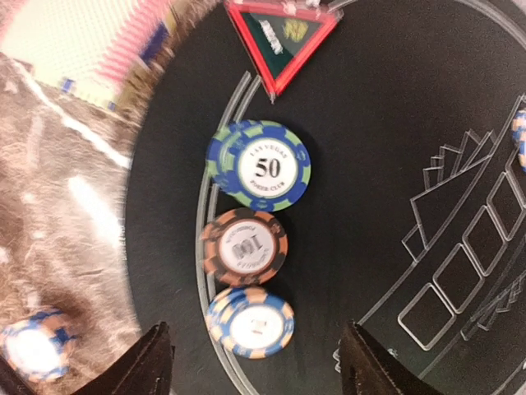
**Question:** How far to the side of the end effector does the red triangle marker lie? Answer in a sentence.
**Answer:** The side-to-side move that centers the gripper on the red triangle marker is 0.013 m to the right.

**Question:** How far does the arm still need to advance before the fingertips are even with the red triangle marker? Answer in a sentence.
**Answer:** The red triangle marker lies ahead of the gripper tips, along the gripper axis, by 0.102 m.

